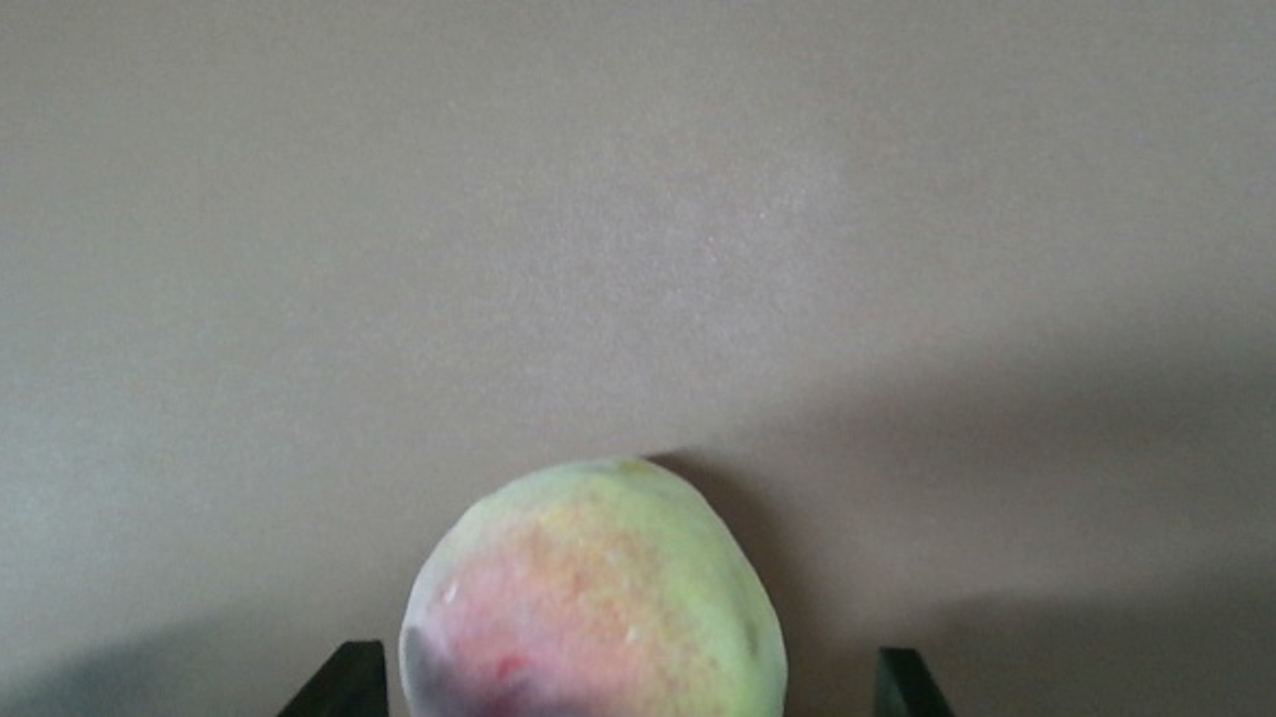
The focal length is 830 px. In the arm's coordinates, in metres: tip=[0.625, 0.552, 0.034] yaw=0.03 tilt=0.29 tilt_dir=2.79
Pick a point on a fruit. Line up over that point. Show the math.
Fruit: pixel (593, 666)
Where the gripper would land: (638, 666)
Gap right in the picture ~ 0.000 m
Gap up in the picture ~ 0.008 m
Picture right, in the arm's axes = (cos(yaw), sin(yaw)) = (cos(0.03), sin(0.03)) = (1.000, 0.030)
Picture up, in the arm's axes = (-sin(yaw), cos(yaw)) = (-0.030, 1.000)
Move = gap right * picture right + gap up * picture up = 0.000 * (1.000, 0.030) + 0.008 * (-0.030, 1.000) = (0.000, 0.008) m
Target = tip + move = (0.625, 0.552) + (0.000, 0.008) = (0.625, 0.560) m
Distance to move = sqrt(0.000**2 + 0.008**2) = 0.008 m
Lined up before moving (within 0.02 m)? 0.008 < 0.02, so yes
